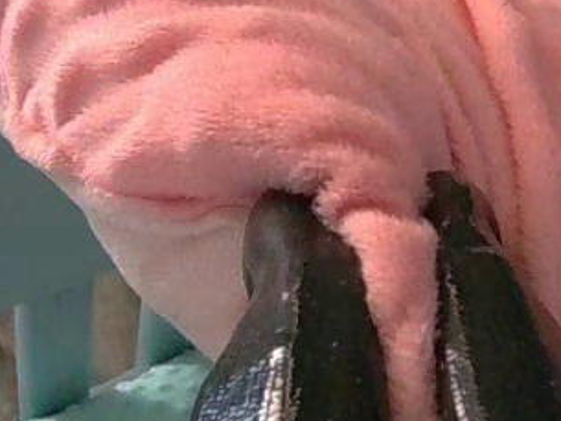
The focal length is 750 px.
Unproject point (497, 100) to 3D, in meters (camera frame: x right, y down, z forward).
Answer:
(0.036, -0.018, 0.120)

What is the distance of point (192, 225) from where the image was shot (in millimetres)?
106

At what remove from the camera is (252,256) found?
8.8cm

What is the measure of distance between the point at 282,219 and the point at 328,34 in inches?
1.30

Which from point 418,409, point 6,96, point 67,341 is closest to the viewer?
point 418,409

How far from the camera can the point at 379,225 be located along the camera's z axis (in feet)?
0.255

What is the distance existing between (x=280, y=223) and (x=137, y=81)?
0.037m

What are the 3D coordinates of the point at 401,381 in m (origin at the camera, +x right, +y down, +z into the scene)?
(0.011, 0.015, 0.067)

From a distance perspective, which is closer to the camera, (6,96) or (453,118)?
(453,118)

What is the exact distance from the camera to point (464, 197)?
0.088 meters

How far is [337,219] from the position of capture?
8.2 cm

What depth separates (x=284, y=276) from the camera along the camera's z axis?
0.242 feet

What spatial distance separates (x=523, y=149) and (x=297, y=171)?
0.139 feet

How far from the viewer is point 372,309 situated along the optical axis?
7.1 centimetres

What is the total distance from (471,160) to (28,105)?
7.1cm

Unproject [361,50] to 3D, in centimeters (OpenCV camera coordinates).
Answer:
(1.2, -2.3, 10.5)

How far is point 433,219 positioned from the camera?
0.085 metres

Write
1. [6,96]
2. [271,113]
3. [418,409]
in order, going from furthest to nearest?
[6,96] > [271,113] > [418,409]

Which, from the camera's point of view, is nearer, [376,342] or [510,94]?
[376,342]

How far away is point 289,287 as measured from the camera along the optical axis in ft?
0.235

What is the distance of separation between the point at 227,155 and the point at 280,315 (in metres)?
0.029

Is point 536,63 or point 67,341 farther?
point 67,341
